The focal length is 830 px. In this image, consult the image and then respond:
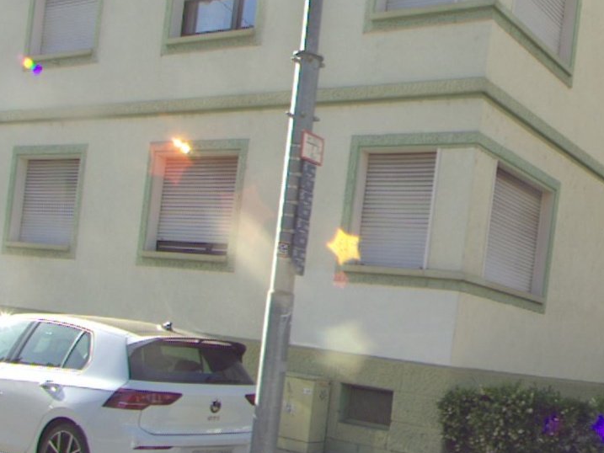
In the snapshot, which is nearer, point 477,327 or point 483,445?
point 483,445

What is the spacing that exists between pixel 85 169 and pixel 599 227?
8360mm

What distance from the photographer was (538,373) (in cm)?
1135

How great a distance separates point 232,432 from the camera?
22.9 feet

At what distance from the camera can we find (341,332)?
1063 cm

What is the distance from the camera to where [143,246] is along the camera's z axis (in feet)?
43.9

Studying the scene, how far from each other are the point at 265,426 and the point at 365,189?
211 inches

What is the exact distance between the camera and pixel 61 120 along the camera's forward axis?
49.5 ft

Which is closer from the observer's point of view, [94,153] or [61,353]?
[61,353]

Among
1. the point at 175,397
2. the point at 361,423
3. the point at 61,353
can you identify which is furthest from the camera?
the point at 361,423

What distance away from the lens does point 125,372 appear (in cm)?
667

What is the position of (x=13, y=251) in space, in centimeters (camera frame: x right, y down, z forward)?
(-489, 49, 1548)

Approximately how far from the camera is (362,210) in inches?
428

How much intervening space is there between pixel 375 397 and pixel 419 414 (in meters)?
0.83

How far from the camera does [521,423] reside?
28.3 ft

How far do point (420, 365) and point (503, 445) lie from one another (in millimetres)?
1478

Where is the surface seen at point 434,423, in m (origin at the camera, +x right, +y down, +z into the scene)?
(1.53, 2.20, 9.41)

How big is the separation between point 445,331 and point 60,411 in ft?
15.0

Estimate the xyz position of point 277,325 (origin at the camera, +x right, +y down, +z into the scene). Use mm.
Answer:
(-170, 694, 6145)

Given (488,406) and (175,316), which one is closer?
(488,406)

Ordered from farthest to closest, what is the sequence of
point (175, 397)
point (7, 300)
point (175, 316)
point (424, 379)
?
point (7, 300)
point (175, 316)
point (424, 379)
point (175, 397)

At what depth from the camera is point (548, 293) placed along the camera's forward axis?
11.5 metres

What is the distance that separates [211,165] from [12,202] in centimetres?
472
